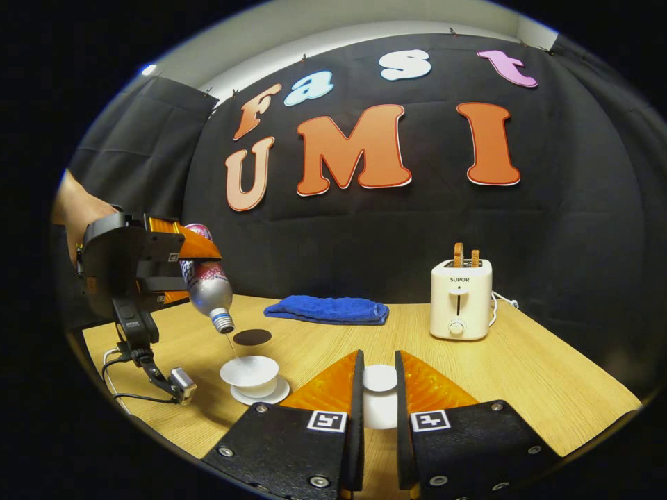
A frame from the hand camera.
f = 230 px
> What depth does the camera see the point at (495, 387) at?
174 mm
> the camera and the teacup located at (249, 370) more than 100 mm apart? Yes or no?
yes
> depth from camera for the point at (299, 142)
709 mm
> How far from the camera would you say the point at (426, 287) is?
572 mm
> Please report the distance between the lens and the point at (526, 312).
416 mm
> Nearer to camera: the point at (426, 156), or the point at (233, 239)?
the point at (426, 156)
